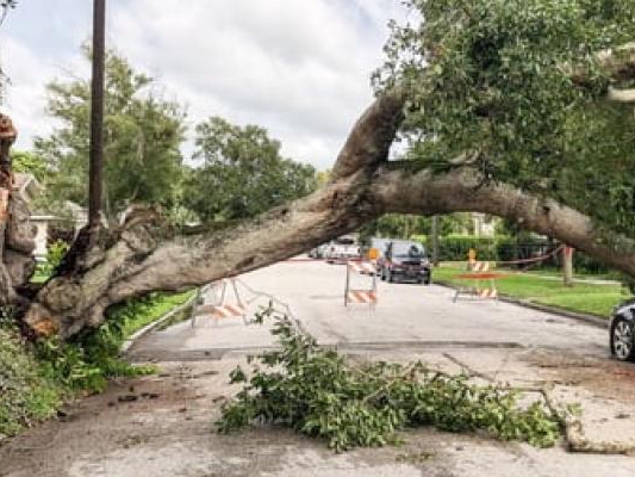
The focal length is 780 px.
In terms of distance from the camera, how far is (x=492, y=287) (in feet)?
78.6

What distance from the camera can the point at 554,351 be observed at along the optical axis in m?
12.5

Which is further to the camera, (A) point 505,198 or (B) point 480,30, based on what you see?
(A) point 505,198

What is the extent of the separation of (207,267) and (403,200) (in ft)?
8.51

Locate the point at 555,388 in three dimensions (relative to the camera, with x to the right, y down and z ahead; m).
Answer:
(2.76, 1.73, 8.96)

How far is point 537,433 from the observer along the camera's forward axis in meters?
6.63

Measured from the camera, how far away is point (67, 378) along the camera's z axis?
353 inches

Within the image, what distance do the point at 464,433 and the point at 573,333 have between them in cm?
925

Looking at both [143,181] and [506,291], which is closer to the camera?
[506,291]

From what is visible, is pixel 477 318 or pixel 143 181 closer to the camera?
pixel 477 318

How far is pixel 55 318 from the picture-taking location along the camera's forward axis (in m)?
9.41

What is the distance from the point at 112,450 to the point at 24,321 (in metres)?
3.42

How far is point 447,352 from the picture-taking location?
12.2m

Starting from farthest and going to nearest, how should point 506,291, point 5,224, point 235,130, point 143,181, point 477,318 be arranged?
1. point 235,130
2. point 143,181
3. point 506,291
4. point 477,318
5. point 5,224

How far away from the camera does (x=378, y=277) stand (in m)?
37.7

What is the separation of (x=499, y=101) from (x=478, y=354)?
5451mm

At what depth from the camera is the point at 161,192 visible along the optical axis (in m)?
38.4

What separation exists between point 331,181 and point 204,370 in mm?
3188

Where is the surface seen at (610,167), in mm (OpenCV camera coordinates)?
(4435, -1073, 11696)

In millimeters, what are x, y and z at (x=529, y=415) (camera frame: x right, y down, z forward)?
(1877, 1566, 6857)

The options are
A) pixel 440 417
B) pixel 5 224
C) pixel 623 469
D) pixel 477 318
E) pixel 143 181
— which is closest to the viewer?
pixel 623 469

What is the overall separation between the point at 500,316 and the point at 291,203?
10283mm

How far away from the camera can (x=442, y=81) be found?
7.53 meters
